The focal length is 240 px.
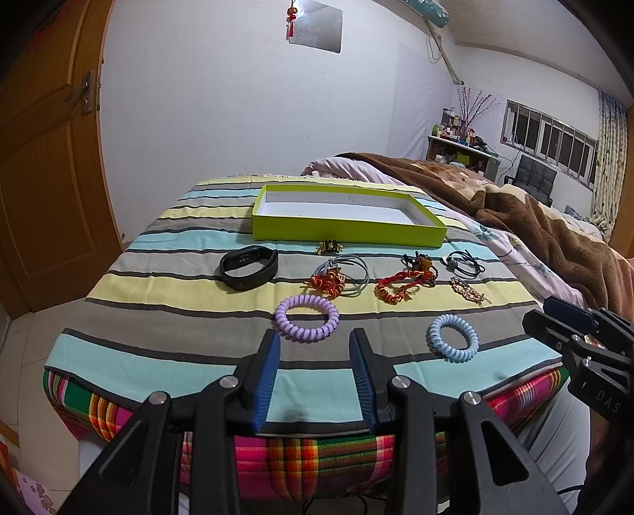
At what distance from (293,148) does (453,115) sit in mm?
2012

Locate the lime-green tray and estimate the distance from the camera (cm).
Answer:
[348,229], 30.8 cm

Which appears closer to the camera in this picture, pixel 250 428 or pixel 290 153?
pixel 250 428

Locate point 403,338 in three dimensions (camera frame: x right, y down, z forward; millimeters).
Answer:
(77, 56, 193)

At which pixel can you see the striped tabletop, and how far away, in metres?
(166,285), 0.223 metres

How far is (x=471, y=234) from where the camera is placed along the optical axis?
1.291 feet

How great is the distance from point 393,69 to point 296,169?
48.98 inches

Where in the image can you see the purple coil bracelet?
(307, 316)

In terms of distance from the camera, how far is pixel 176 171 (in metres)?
1.10

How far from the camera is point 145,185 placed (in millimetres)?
1039

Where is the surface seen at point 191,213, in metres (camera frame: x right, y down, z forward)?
(-0.207, -0.100, 0.371)

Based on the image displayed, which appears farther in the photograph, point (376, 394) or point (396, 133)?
point (396, 133)

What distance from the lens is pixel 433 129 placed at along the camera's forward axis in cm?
202.3

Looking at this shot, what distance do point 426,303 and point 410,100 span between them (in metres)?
2.28

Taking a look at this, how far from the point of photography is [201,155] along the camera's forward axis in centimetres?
113.4

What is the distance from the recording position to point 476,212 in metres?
0.68

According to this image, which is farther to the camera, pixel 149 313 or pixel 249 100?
pixel 249 100

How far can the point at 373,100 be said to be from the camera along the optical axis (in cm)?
149.3

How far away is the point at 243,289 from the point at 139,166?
126.9cm

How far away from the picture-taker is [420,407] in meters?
0.06

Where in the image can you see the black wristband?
(249,267)
